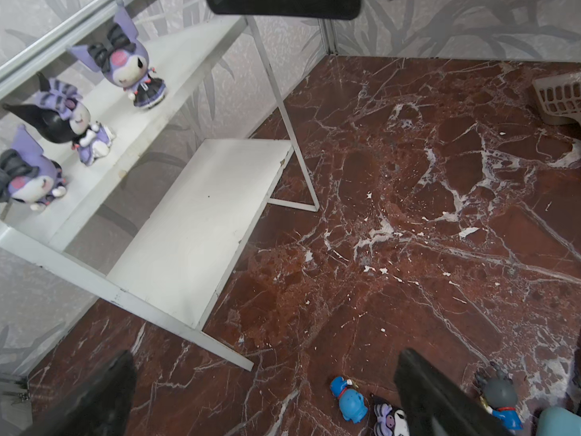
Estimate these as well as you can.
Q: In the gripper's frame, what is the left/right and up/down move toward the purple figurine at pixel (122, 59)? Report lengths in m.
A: left by 0.106, up by 0.093
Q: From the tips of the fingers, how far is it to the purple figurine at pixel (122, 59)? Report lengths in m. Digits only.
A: 0.220
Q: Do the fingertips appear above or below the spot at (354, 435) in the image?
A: above
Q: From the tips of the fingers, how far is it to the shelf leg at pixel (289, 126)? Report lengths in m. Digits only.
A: 0.342
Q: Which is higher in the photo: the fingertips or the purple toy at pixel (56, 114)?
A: the purple toy at pixel (56, 114)
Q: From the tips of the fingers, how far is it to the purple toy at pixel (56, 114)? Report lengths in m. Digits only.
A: 0.206
